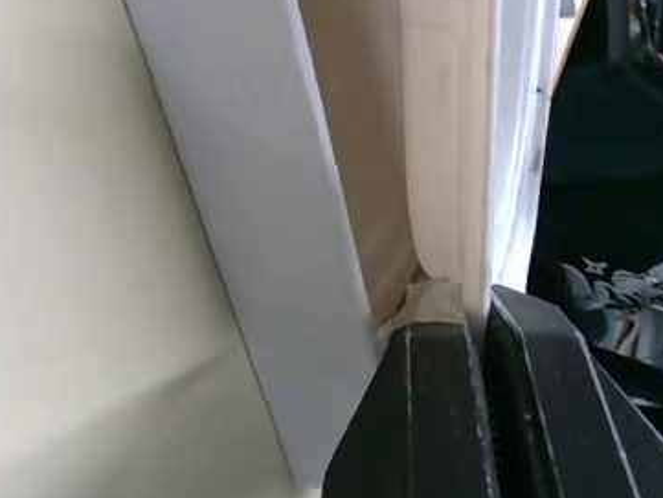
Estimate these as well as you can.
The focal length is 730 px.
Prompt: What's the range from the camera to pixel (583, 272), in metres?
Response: Its depth is about 0.931 m.

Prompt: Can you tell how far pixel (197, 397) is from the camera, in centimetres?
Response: I'd estimate 10.5 cm.

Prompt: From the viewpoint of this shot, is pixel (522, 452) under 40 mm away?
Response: nope

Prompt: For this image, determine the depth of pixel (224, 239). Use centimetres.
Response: The camera is 9.9 cm from pixel (224, 239).

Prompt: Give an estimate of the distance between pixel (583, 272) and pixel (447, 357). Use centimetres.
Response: I get 91.7 cm.

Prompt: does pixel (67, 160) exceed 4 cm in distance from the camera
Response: yep

